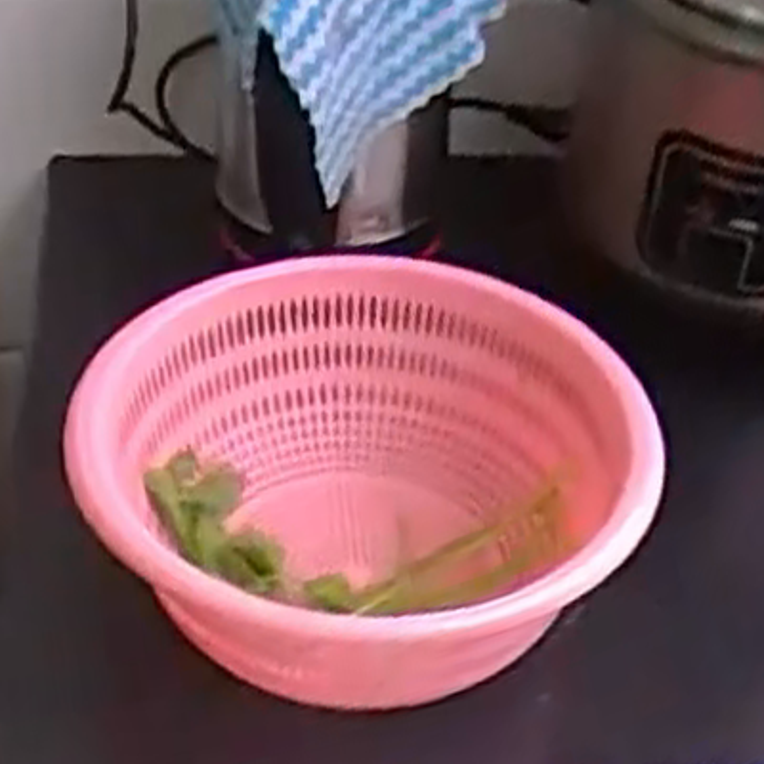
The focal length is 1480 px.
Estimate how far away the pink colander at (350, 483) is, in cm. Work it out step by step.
Edges: (65, 472), (666, 472)
Real size: about 28.3 cm
Apparent size = 666 - 65 = 601 px
Distance = focal length * real size / apparent size = 1480 * 28.3 / 601 = 69.7 cm
